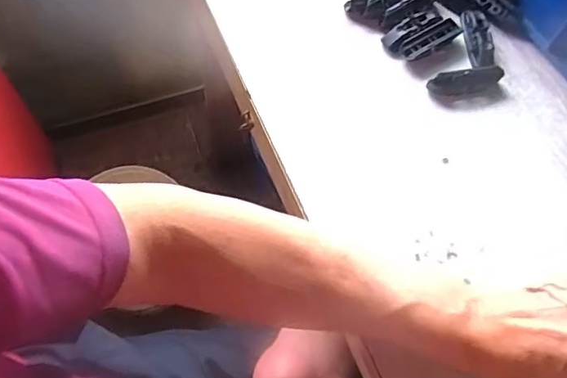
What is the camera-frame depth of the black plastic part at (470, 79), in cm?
48.8
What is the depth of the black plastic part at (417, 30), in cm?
51.8
